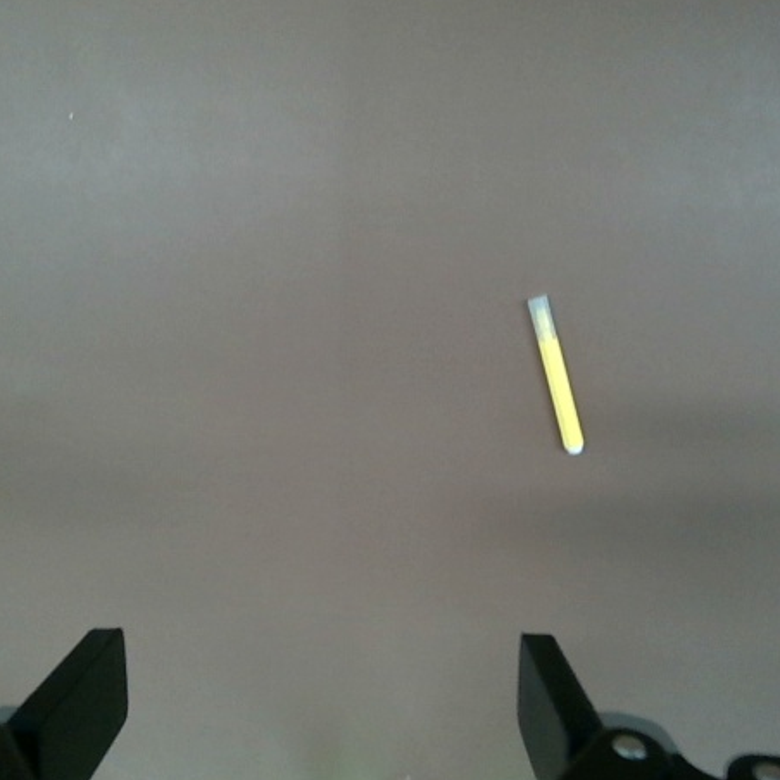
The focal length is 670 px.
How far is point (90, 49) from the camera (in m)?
0.514
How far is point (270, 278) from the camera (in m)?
0.544
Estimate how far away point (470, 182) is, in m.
0.518
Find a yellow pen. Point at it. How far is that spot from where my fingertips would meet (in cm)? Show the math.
Where the fingertips would meet: pixel (329, 648), depth ≈ 16.4 cm
Yellow pen: pixel (539, 306), depth ≈ 53.3 cm
Forward = object depth - fingertip depth = 53.3 - 16.4 = 36.9 cm
Right of the fingertips ≈ 14.3 cm
Down from the fingertips ≈ -13.8 cm
Straight-line distance = sqrt(forward^2 + right^2 + down^2) = sqrt(36.9^2 + 14.3^2 + (-13.8)^2) = 41.9 cm
